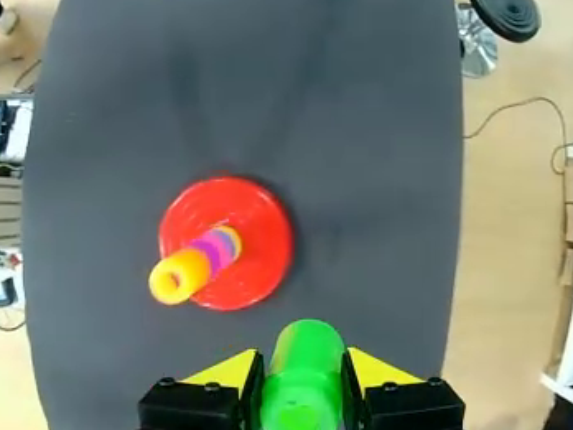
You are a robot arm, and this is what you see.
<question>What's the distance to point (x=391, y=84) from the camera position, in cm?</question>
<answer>Approximately 45.7 centimeters.</answer>
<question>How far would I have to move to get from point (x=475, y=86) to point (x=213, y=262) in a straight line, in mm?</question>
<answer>Around 1365 millimeters.</answer>
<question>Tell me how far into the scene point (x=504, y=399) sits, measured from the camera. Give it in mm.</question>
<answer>Approximately 1226 millimeters.</answer>
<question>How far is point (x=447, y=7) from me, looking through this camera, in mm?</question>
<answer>456 millimeters or so.</answer>
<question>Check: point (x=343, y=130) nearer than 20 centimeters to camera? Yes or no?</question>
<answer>no</answer>
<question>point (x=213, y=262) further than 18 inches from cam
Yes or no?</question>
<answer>no</answer>
